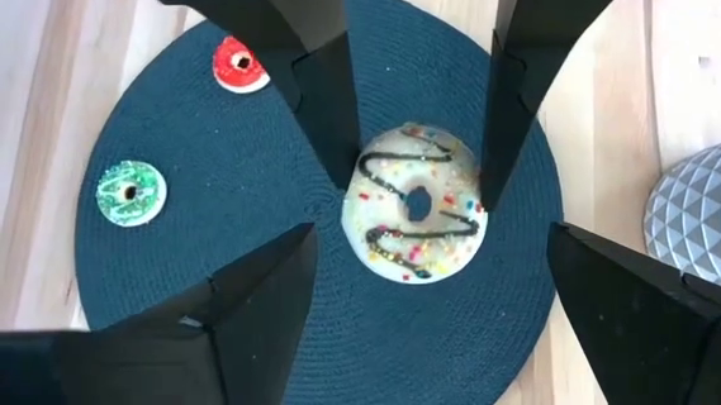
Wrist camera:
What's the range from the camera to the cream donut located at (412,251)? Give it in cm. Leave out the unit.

12.4

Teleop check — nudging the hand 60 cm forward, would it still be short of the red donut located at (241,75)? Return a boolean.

false

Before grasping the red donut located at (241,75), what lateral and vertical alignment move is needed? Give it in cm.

14.0 to the left, 1.5 up

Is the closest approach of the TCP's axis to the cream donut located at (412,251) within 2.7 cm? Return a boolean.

true

